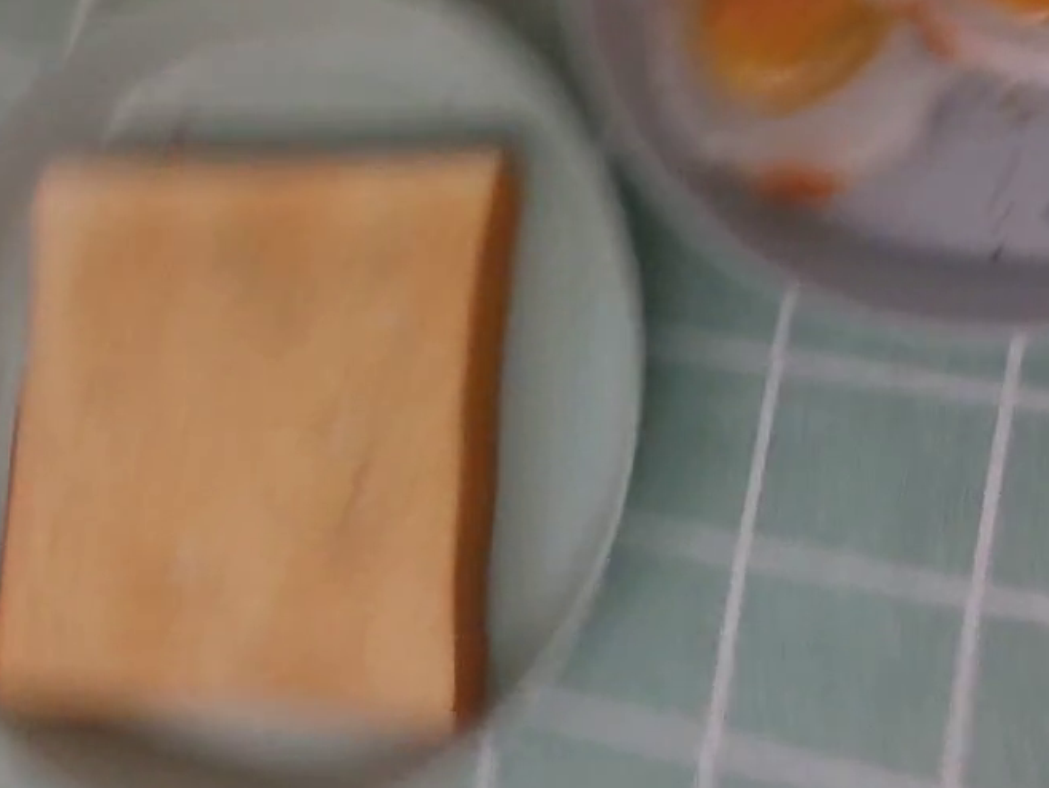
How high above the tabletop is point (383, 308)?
2.0 cm
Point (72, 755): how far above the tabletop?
1.6 cm
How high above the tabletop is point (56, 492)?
2.2 cm
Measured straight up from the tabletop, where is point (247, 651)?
2.2 cm
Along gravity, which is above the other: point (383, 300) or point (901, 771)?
point (383, 300)
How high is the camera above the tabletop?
30.2 cm
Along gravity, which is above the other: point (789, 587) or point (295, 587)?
point (295, 587)
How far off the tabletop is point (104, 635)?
2.1 cm
